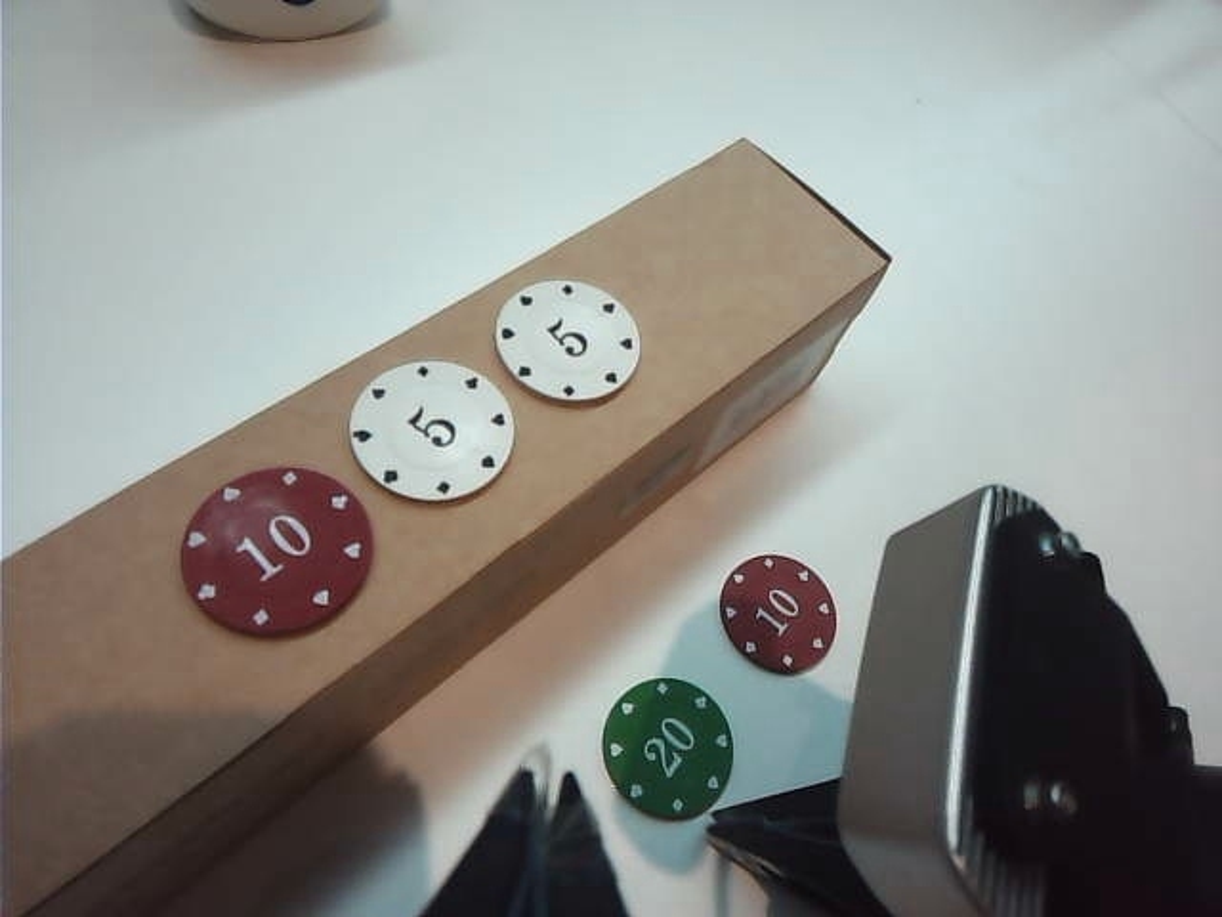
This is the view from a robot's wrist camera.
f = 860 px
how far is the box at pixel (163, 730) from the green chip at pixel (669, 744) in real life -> Around 14 cm.
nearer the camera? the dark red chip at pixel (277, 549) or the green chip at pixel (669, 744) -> Pretty sure it's the dark red chip.
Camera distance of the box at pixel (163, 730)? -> 17 cm.
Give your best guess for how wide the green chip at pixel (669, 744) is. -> I'd put it at 4 cm.
